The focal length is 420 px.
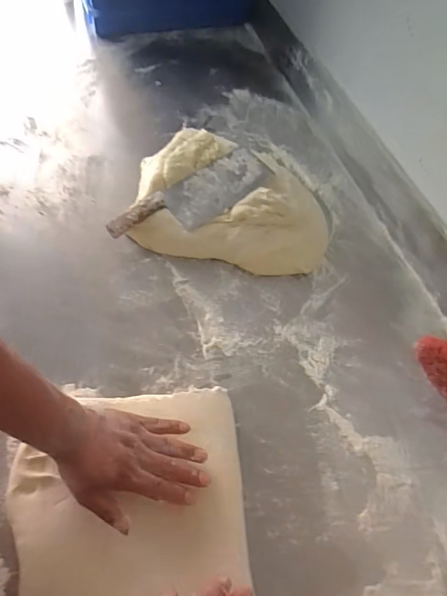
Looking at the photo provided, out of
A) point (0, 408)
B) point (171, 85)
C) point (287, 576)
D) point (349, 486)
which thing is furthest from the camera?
point (171, 85)

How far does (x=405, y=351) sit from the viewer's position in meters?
0.70

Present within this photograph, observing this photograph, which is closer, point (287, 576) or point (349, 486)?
point (287, 576)

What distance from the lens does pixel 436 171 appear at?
0.76 m

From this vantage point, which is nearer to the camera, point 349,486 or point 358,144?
point 349,486

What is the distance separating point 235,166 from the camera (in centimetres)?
79.2

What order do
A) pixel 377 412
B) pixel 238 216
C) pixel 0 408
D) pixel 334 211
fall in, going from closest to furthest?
pixel 0 408, pixel 377 412, pixel 238 216, pixel 334 211

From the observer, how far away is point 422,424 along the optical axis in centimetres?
63.5

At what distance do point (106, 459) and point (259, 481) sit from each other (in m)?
0.21

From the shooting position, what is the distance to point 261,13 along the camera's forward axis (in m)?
1.15

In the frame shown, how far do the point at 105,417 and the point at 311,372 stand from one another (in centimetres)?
31.8

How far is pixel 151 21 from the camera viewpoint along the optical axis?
1.08 meters

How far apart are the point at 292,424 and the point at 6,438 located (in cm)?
39.3

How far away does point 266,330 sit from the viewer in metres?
0.69

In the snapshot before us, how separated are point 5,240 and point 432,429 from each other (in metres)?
0.77

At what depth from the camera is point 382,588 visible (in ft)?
1.70

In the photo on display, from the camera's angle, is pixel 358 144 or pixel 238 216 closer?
pixel 238 216

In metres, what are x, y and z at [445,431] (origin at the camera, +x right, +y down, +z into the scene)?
(0.321, 0.194, 0.634)

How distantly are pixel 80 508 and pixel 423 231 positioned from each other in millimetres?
706

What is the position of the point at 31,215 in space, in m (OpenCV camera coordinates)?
(-0.358, -0.154, 0.756)

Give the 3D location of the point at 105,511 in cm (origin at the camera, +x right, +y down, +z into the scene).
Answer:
(-12.9, 23.1, 45.4)

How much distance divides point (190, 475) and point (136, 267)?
36.0 centimetres

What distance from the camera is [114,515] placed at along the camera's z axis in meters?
0.45
